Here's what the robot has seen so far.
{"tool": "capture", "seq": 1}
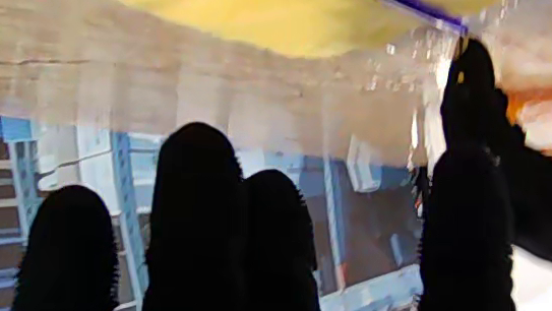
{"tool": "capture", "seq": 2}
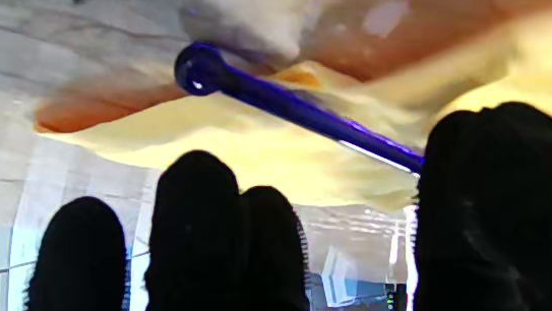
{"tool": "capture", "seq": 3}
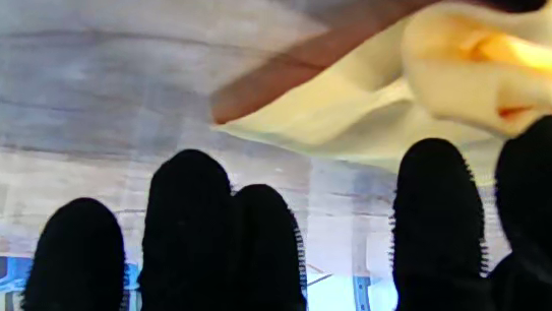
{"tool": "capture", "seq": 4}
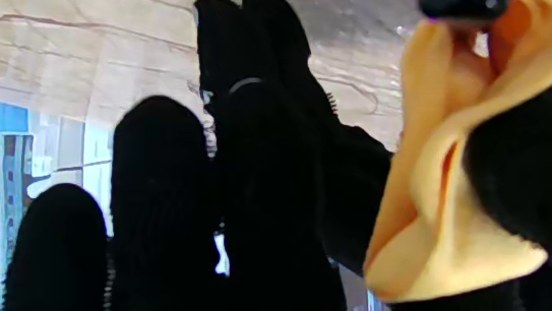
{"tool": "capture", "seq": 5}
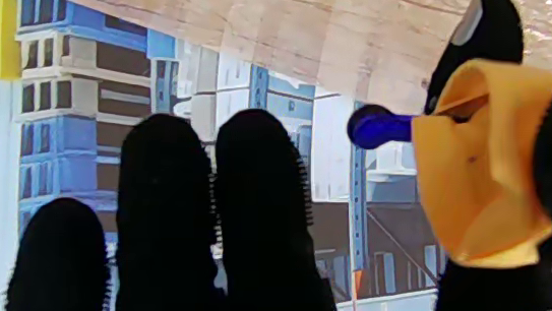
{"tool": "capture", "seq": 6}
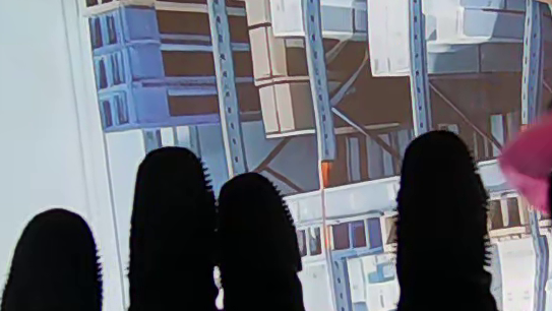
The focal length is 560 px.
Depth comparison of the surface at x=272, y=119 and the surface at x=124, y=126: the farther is the surface at x=272, y=119.
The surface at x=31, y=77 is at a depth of 14.7 inches.
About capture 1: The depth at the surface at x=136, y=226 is 21.9 inches.
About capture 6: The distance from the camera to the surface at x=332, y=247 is 21.0 inches.
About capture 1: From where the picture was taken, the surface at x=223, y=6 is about 10.1 inches away.
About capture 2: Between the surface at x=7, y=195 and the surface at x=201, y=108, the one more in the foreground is the surface at x=201, y=108.
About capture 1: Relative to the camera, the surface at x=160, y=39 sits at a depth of 11.8 inches.
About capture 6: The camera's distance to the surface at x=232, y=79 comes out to 18.2 inches.
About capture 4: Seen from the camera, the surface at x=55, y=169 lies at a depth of 15.9 inches.
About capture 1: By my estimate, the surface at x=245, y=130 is 22.2 inches from the camera.
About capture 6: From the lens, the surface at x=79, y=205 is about 15.4 inches away.
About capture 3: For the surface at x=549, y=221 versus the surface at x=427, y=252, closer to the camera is the surface at x=549, y=221.
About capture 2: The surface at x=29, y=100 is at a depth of 6.1 inches.
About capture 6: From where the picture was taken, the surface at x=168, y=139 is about 16.9 inches away.
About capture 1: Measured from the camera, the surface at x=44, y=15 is 10.4 inches away.
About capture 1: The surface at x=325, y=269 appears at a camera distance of 31.1 inches.
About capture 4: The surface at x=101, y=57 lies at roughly 10.7 inches from the camera.
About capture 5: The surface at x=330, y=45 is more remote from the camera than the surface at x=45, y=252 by 11.5 inches.
